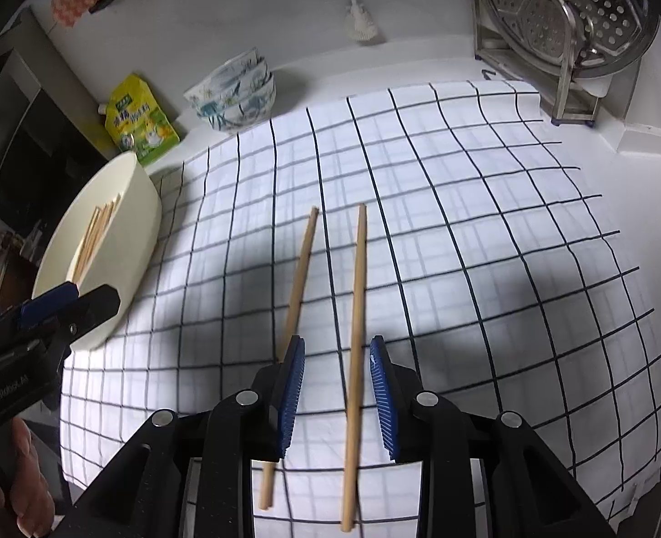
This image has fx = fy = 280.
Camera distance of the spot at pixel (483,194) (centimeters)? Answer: Maybe 20 cm.
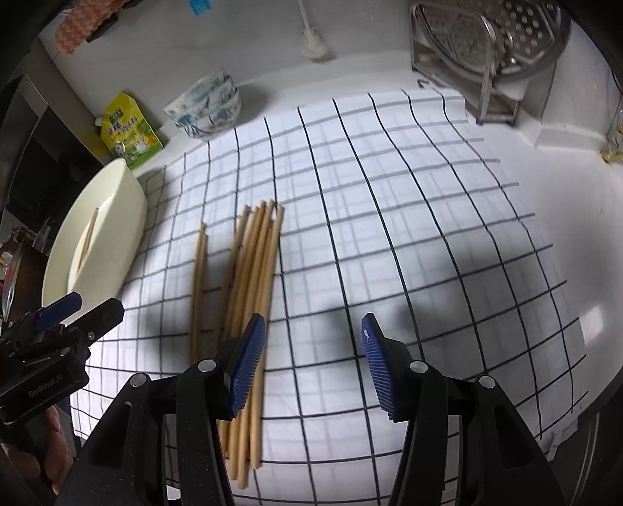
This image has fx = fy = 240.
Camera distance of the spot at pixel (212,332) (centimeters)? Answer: Maybe 19 cm.
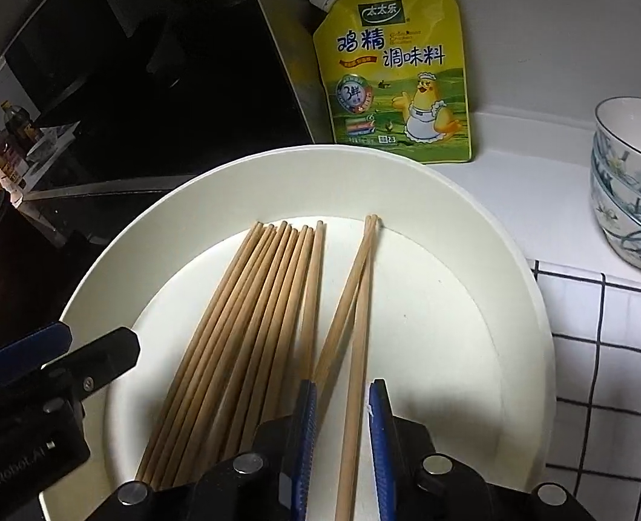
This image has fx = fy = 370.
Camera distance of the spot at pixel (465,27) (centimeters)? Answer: Maybe 24 cm.
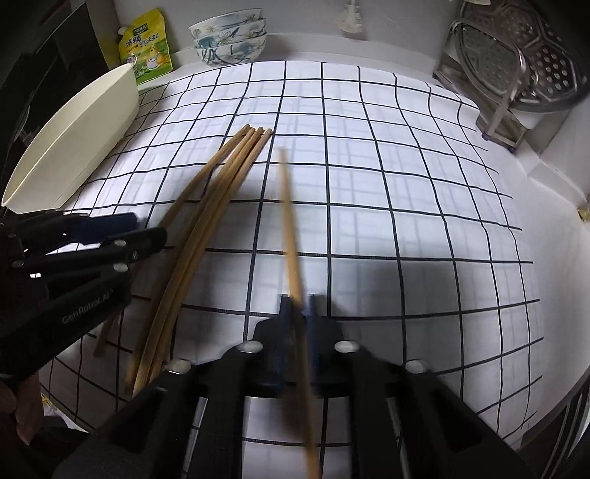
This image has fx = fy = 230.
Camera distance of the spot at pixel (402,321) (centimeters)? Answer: Maybe 12 cm.
